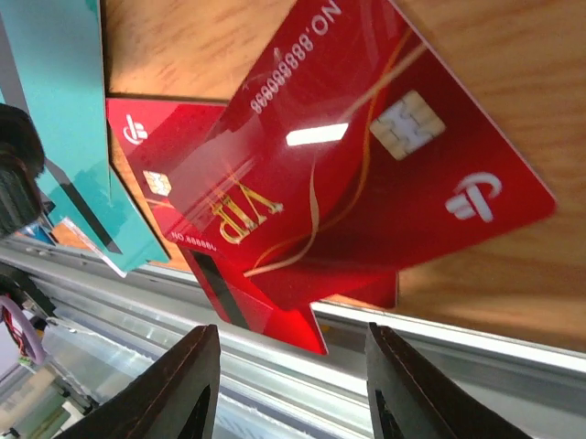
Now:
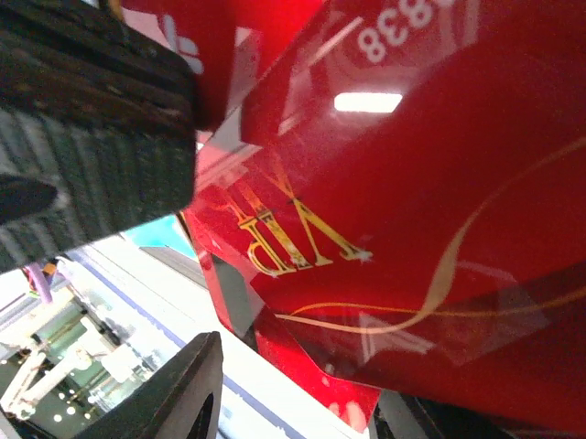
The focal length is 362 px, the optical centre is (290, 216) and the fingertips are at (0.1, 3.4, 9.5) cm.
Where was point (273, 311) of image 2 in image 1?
[242, 271]
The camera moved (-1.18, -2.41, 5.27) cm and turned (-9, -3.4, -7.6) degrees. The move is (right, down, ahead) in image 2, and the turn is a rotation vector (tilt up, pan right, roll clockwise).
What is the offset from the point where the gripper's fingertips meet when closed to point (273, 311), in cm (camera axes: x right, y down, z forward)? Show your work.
Same point in image 1: (242, 271)
Lens distortion: small
Without the rotation = (242, 271) rotated by (9, 3.4, 7.6) degrees = (261, 208)
Disparity in y = 208 - 311 = -103 px
Pixels from centre = 208 - 216 = -8 px
Depth = (focal length · move down - pixels from centre · move ahead) / disparity = (362 · (-2.41) - (-8) · 5.27) / (-103) = (-872.42 - (-42.16)) / (-103) = -830.26 / (-103) = 8.1 cm
Right of the camera = (x - centre x) · depth / focal length = (273 - 290) · 8.1 / 362 = -0.4 cm
Down from the camera = (y - centre y) · depth / focal length = (311 - 216) · 8.1 / 362 = 2.1 cm
From the fingertips = (right, down, depth) - fingertips = (-0.4, 2.1, 8.1) - (0.1, 3.4, 9.5) = (-0.5, -1.3, -1.4) cm
Between the fingers? maybe
